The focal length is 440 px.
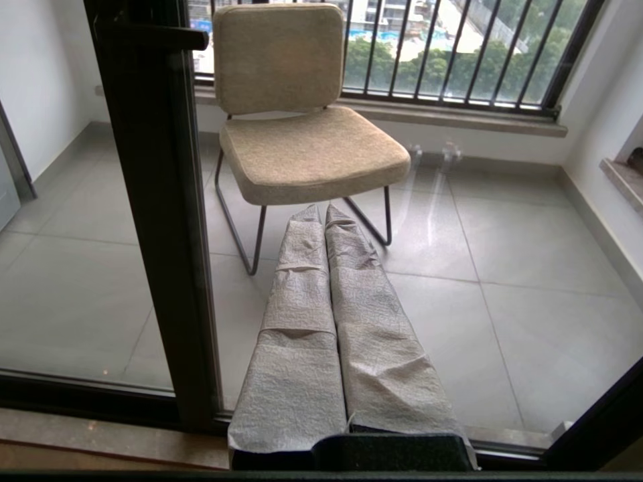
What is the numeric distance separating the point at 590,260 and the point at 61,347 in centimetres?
193.8

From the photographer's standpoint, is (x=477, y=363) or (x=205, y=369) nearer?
(x=205, y=369)

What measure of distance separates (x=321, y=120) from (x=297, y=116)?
0.103 m

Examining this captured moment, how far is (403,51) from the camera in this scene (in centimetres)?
210.0

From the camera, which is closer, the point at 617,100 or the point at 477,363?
the point at 477,363

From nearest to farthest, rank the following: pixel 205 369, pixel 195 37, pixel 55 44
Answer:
pixel 195 37, pixel 205 369, pixel 55 44

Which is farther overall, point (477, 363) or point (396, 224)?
point (396, 224)

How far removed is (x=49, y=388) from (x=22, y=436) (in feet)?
0.414

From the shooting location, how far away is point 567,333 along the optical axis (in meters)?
1.517

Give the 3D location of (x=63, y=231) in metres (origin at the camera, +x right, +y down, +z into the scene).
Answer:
(-1.016, -0.034, 1.651)

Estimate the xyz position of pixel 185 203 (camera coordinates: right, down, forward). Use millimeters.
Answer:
(-191, -51, 603)

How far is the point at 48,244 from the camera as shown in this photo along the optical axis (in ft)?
5.238

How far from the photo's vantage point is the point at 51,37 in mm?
1801

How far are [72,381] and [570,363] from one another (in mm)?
1475

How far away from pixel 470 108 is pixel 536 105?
12.42 inches

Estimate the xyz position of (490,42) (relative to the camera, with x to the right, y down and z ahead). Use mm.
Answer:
(766, -901, 2076)

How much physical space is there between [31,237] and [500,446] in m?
1.737

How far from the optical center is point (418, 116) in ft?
6.913

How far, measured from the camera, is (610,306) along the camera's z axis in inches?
63.84

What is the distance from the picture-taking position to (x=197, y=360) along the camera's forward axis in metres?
0.863

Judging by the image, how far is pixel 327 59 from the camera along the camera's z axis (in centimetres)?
170.2

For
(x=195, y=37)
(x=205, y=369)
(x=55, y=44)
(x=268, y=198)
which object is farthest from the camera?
(x=55, y=44)

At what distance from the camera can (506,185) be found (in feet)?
6.967
